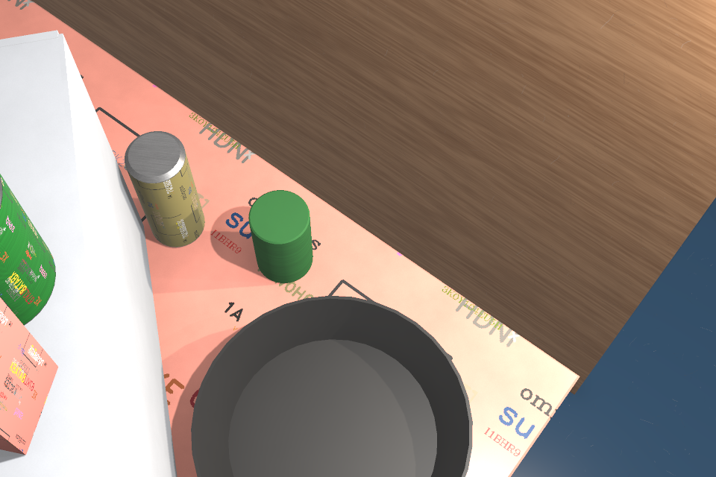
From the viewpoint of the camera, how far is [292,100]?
1.481 meters

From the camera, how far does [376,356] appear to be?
877 millimetres

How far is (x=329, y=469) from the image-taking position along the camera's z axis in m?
0.830

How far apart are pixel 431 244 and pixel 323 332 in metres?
0.693

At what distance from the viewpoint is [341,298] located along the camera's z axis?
858mm

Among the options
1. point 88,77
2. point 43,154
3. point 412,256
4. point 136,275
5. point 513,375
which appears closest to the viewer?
point 43,154

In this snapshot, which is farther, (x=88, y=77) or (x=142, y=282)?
(x=88, y=77)

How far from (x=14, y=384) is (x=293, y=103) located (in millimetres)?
1031

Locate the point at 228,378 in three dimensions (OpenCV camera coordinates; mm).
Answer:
(-116, 125, 845)

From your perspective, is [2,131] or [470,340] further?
[470,340]

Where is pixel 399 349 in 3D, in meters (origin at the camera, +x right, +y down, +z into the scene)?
(0.038, 0.102, 0.868)

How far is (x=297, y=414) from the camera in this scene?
852 mm

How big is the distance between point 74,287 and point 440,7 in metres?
0.622

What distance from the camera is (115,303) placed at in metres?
0.678

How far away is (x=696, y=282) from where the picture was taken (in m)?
1.729

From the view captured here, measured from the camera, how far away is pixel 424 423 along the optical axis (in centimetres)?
84.9

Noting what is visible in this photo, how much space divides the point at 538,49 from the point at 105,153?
0.484m

